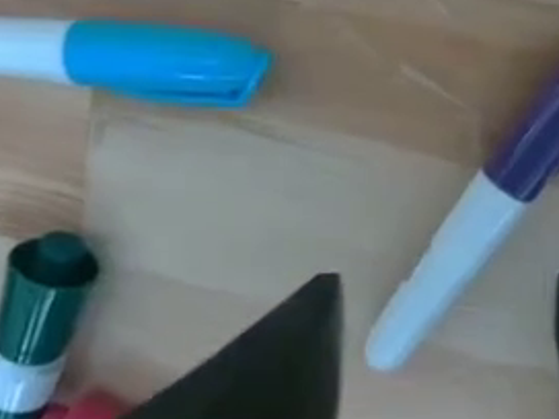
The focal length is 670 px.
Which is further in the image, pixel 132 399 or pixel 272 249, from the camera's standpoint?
pixel 132 399

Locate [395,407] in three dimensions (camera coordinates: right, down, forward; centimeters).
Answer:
(2.8, 4.7, 15.8)

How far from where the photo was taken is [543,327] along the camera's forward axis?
14.1 centimetres

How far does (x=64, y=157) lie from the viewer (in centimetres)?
15.3

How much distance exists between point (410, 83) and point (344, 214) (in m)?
0.03

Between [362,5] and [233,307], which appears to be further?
[233,307]

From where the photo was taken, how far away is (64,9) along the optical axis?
14.1 centimetres

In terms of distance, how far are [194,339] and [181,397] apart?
0.10m

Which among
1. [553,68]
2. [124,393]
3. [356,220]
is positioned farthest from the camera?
[124,393]

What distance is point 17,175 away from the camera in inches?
6.22

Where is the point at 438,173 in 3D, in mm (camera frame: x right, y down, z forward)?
(33, -7, 134)

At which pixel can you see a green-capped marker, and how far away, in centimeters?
(29, 329), 15.3 centimeters

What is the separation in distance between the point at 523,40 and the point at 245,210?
6.8 centimetres

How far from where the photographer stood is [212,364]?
0.252ft

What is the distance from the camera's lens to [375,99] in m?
0.13

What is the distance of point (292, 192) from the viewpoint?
0.471 feet

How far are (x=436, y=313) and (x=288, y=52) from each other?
0.06 metres

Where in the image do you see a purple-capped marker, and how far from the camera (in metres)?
(516, 185), 0.122 metres

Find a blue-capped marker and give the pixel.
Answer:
(62, 52)

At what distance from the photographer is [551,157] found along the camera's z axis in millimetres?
118
